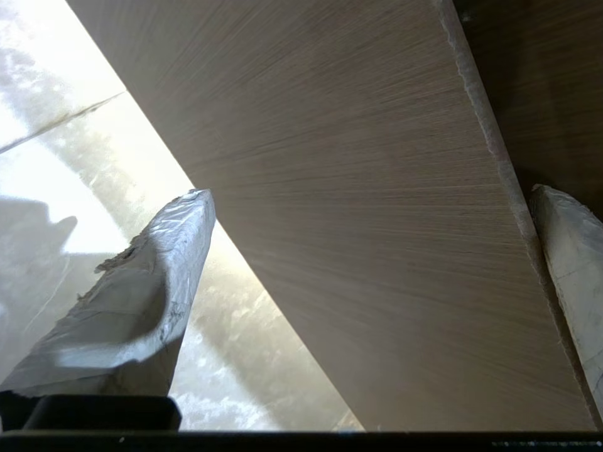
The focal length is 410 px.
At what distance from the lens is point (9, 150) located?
0.416 m

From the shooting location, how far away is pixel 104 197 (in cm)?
45.4

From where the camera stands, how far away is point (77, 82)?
431mm

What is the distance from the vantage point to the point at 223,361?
0.532 m

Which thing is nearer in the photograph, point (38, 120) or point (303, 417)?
point (38, 120)

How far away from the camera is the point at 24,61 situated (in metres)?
0.412

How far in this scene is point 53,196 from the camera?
1.425ft

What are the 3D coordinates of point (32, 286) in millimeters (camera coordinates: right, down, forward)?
(-274, 62, 436)

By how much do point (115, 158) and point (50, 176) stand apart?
63 mm

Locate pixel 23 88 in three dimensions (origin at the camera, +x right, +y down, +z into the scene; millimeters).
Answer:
(-267, -133, 414)

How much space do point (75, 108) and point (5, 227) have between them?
13.6cm

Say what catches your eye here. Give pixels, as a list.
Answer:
- light-brown wood-grain drawer (367, 250)

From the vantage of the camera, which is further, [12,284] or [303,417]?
[303,417]

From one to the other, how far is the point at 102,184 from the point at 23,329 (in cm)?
16.8

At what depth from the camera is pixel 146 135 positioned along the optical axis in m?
0.464

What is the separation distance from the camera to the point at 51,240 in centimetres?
43.9

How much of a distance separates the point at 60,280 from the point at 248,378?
0.838ft

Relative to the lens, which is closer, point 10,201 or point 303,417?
point 10,201
